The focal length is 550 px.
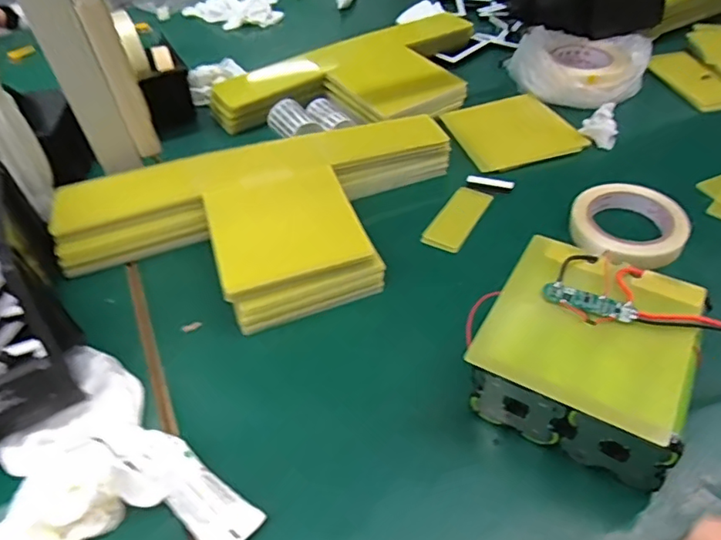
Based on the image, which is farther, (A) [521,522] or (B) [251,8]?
(B) [251,8]

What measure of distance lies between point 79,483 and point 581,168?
0.583 m

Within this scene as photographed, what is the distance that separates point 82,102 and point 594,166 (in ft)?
1.843

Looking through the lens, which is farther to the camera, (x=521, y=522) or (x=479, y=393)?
(x=479, y=393)

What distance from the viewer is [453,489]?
38.3 cm

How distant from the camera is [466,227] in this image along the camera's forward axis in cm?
58.0

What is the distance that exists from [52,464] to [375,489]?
0.230m

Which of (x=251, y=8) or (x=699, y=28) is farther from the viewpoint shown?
(x=251, y=8)

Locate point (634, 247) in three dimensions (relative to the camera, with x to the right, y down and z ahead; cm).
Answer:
(26.3, -2.1, 51.4)

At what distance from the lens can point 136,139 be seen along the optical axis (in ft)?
1.993

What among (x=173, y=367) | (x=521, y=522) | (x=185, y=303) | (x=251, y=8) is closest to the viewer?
(x=521, y=522)

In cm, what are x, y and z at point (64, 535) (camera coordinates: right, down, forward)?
(-19.3, 17.4, 38.1)

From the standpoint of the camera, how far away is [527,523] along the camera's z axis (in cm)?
36.8

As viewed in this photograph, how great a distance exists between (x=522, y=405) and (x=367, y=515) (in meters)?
0.130

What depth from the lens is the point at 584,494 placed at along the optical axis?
1.234ft

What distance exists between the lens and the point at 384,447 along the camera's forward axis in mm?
406

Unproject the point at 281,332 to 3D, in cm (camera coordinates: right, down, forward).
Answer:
(-6.8, 5.5, 49.4)

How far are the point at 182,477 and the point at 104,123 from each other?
37.5 centimetres

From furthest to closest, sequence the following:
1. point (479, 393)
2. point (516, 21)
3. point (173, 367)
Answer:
point (516, 21) → point (173, 367) → point (479, 393)

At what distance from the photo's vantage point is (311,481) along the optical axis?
1.288 ft

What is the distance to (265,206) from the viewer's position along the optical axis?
53.9 centimetres

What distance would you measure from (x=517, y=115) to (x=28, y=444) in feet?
2.076

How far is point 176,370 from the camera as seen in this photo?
477mm
